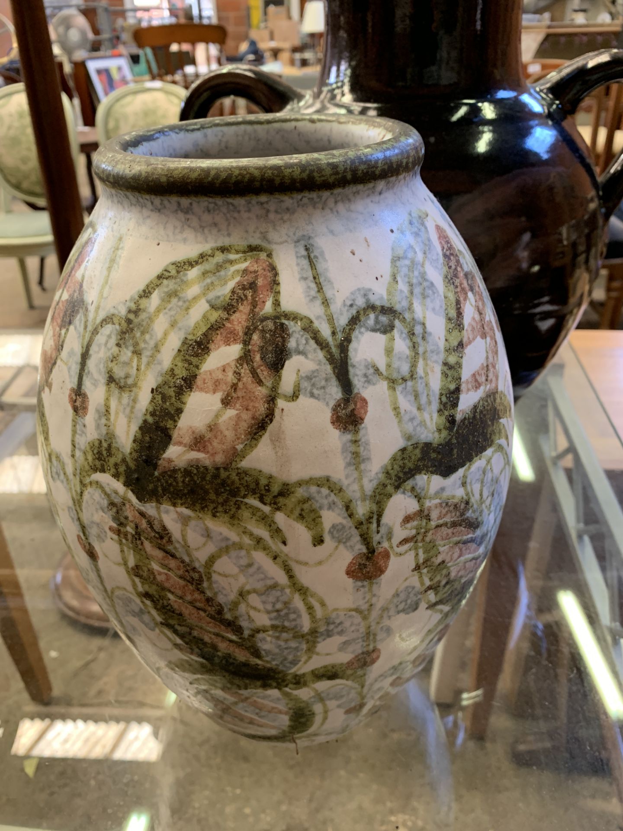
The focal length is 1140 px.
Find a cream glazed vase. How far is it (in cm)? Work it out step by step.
Location: (272, 414)
Endpoints: (252, 120), (297, 743)
Size in the image = sqrt((297 - 252)^2 + (743 - 120)^2) = 625 px
Actual size: about 27.1 cm
Distance from the camera = focal length * actual size / size in the image = 1140 * 27.1 / 625 = 49.4 cm
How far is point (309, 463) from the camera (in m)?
0.474
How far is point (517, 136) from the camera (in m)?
0.686
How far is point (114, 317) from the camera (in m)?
0.492
